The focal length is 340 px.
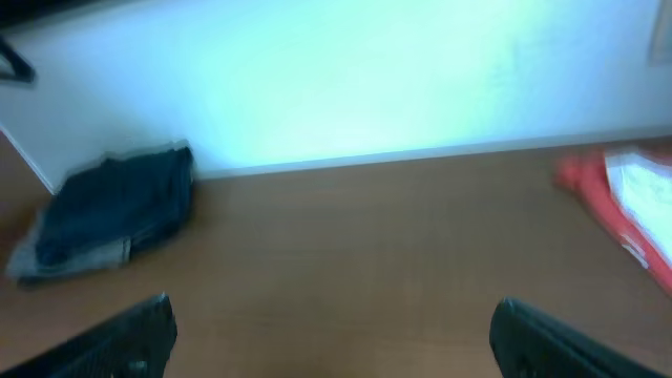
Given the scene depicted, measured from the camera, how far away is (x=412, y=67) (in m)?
0.619

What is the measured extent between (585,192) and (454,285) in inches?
10.16

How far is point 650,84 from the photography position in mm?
564

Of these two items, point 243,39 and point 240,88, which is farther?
point 240,88

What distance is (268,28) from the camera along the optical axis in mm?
627

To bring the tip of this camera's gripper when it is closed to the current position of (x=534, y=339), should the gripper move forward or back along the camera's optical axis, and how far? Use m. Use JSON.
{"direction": "back", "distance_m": 0.020}

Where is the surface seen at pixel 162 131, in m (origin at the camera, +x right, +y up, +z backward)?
(-0.401, 0.131, -0.797)

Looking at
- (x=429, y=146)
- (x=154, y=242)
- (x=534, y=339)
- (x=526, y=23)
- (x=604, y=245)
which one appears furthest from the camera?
(x=429, y=146)

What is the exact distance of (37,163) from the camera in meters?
0.936

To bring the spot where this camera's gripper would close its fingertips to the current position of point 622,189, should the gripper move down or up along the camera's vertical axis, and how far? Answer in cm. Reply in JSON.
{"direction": "up", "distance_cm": 3.2}

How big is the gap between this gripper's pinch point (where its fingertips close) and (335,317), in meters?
0.340

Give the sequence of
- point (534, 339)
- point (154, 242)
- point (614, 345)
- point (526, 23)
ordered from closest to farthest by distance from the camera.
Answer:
point (534, 339) < point (614, 345) < point (526, 23) < point (154, 242)

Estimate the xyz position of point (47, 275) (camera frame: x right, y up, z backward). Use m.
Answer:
(-0.498, -0.154, -0.589)

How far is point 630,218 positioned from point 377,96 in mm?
430

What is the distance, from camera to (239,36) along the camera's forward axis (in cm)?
64.4

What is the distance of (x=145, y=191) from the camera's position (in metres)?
0.663

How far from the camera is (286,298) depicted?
45.4cm

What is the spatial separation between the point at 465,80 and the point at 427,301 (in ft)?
1.349

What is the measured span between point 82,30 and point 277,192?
0.525m

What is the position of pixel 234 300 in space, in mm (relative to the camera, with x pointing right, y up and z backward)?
(-136, -156, -470)

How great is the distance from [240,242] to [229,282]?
9.3 centimetres

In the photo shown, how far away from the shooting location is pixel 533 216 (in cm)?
48.2

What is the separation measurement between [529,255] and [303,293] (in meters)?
0.294

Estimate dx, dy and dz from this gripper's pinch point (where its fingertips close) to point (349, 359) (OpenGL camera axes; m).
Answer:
(0.017, -0.149, -0.268)

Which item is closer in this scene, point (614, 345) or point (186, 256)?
point (614, 345)

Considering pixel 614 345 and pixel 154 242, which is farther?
pixel 154 242

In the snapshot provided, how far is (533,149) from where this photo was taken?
2.061 ft
